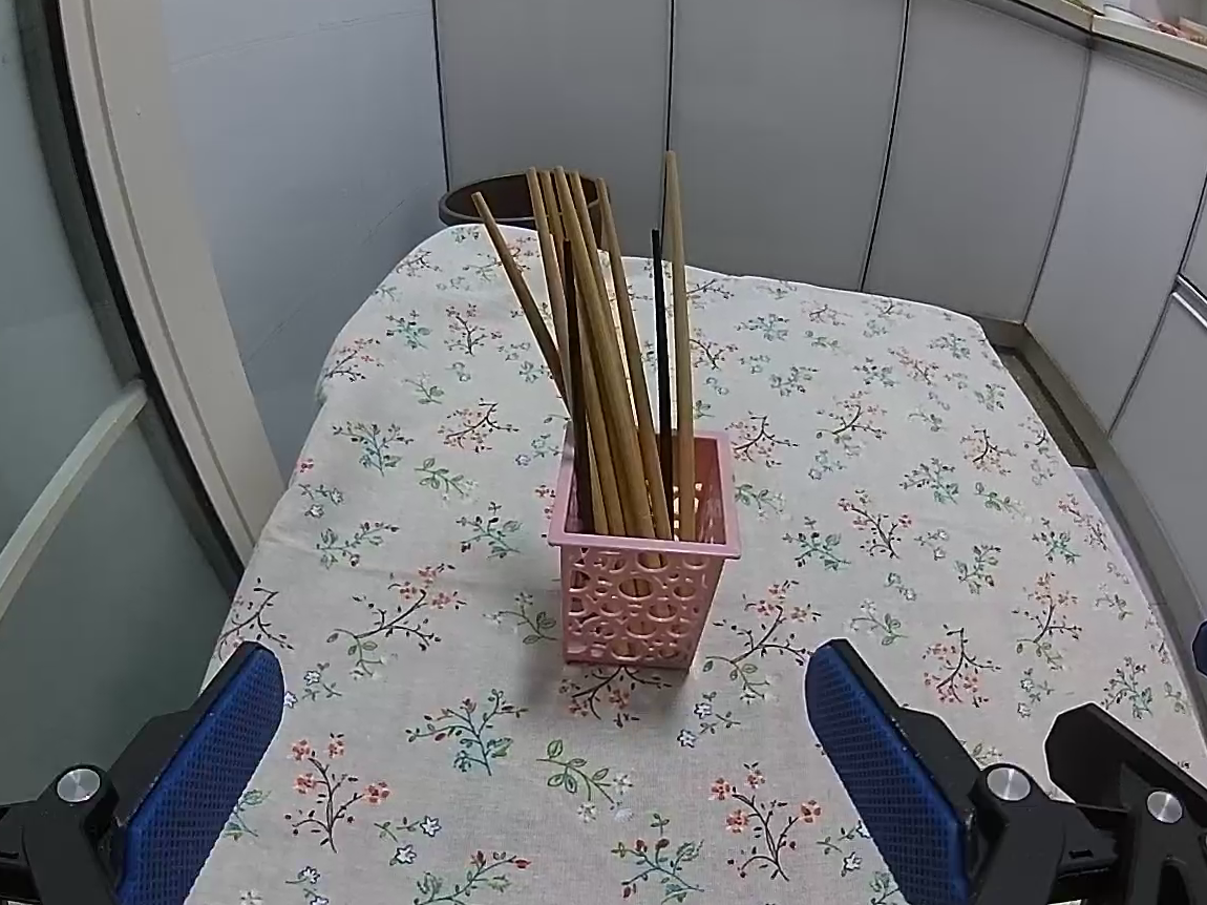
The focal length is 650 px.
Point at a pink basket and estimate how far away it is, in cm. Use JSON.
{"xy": [643, 593], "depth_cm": 28.3}
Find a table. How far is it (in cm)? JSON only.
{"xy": [916, 457], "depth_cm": 43.3}
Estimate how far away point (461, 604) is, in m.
0.355
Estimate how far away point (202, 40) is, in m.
0.408
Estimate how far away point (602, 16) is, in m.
0.862
